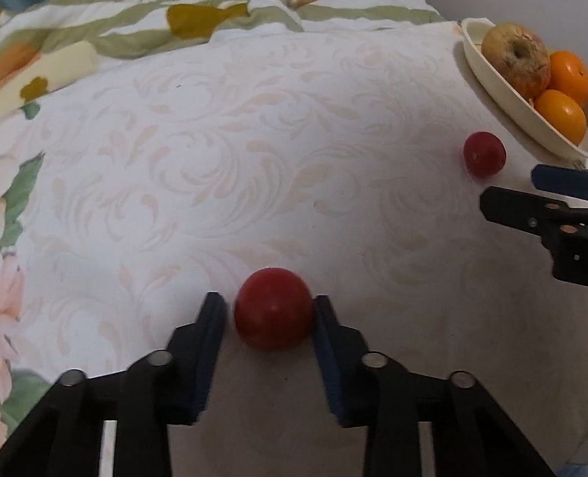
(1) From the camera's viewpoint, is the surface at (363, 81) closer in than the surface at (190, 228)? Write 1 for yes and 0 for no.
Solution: 0
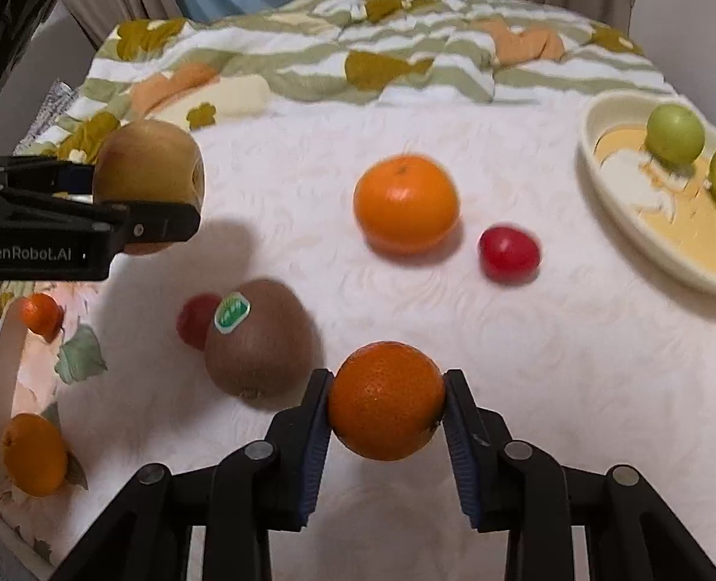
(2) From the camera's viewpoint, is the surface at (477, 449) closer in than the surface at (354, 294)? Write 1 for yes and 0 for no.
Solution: 1
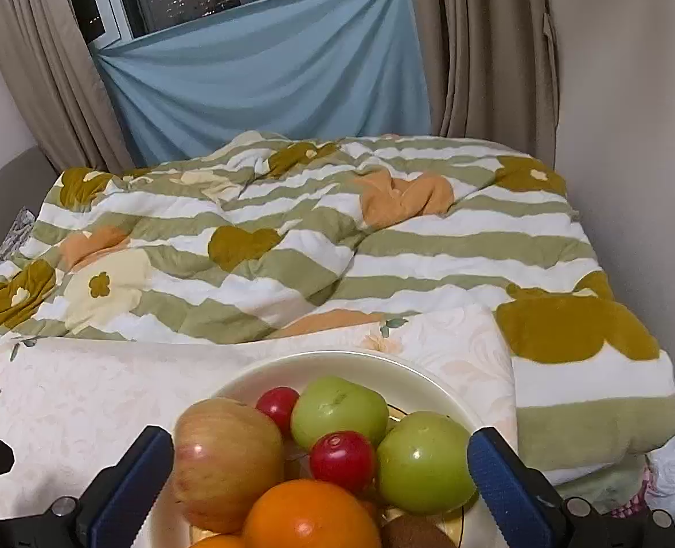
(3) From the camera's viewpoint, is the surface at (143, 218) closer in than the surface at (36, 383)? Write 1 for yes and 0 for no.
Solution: 0
